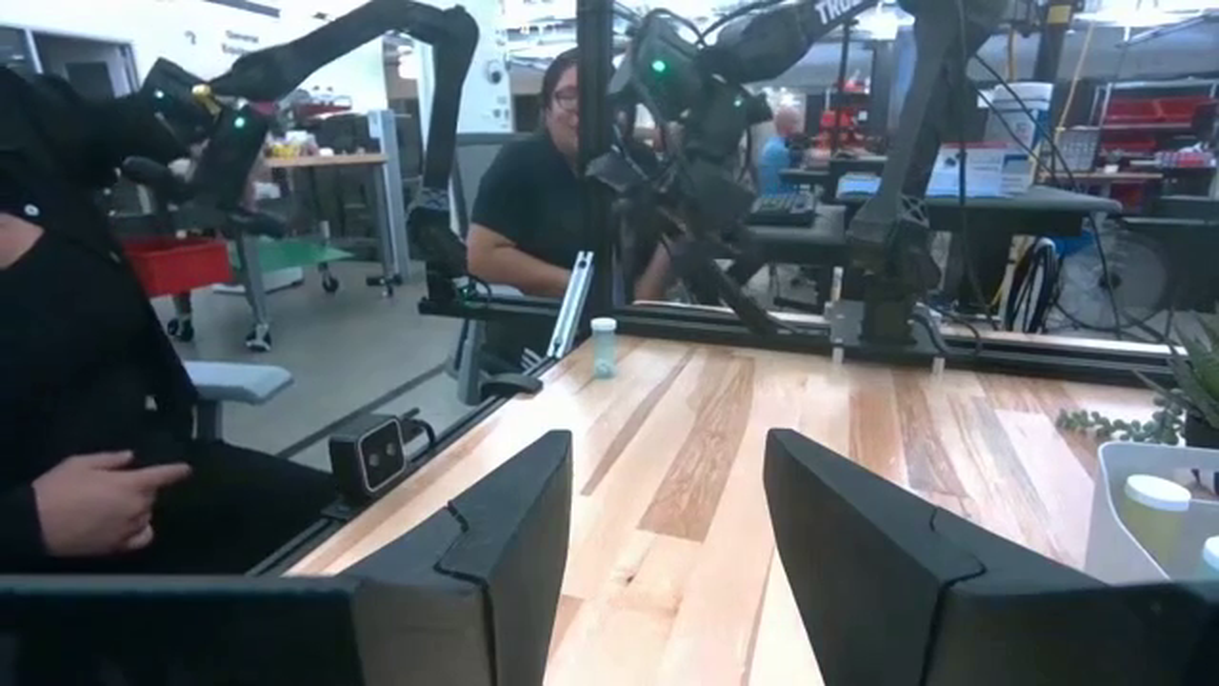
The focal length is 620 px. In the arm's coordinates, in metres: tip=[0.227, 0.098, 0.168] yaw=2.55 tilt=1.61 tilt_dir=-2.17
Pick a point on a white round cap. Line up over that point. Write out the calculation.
White round cap: pixel (1153, 492)
Going straight down, the gripper lands: below the picture
Gap right in the picture ≈ 0.276 m
Gap up in the picture ≈ 0.181 m
Picture right, in the arm's axes = (cos(yaw), sin(yaw)) = (cos(2.55), sin(2.55)) = (-0.830, 0.558)
Picture up, in the arm's axes = (-sin(yaw), cos(yaw)) = (-0.558, -0.830)
Move = gap right × picture right + gap up × picture up = 0.276 × (-0.830, 0.558) + 0.181 × (-0.558, -0.830) = (-0.330, 0.004) m
Target = tip + move = (0.227, 0.098) + (-0.330, 0.004) = (-0.103, 0.102) m
Distance to move = √((-0.330)² + 0.004²) = 0.330 m
Already lined up (within 0.02 m)? 0.330 ≥ 0.02, so no
